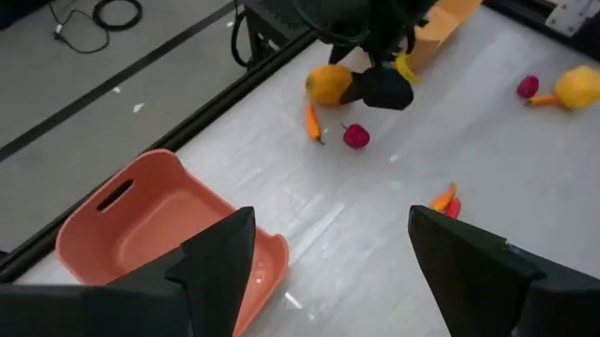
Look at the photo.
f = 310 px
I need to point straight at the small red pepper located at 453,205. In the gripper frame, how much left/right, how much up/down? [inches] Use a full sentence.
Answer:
The in-plane displacement from the gripper axis to the small red pepper located at 453,205 amounts to 7.1 in right and 4.6 in down.
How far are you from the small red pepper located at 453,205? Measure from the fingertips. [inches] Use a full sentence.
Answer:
From the fingertips, the distance to the small red pepper located at 453,205 comes to 13.1 in.
